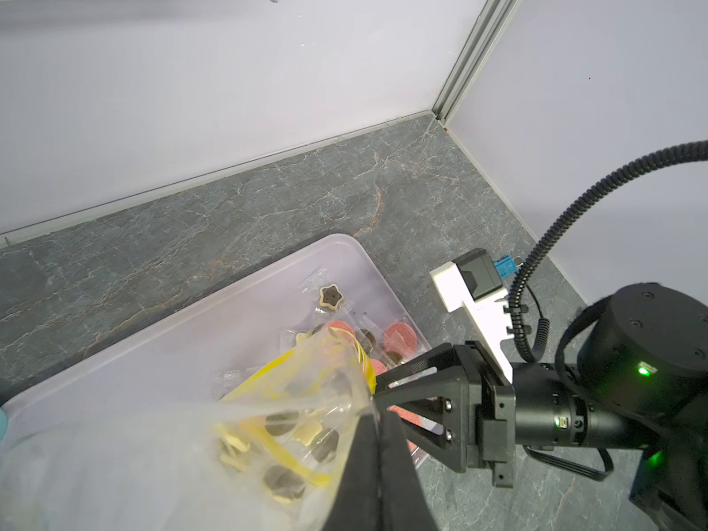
the point at (417,284) camera distance:
0.424 m.
distance between the point at (399,257) and the point at (245,89):
0.281 m.
camera depth of the point at (543,146):
0.498 m.
the point at (72,411) camera depth:
0.282 m.
depth to the point at (245,89):
0.366 m.
the point at (399,257) distance to camera:
0.435 m.
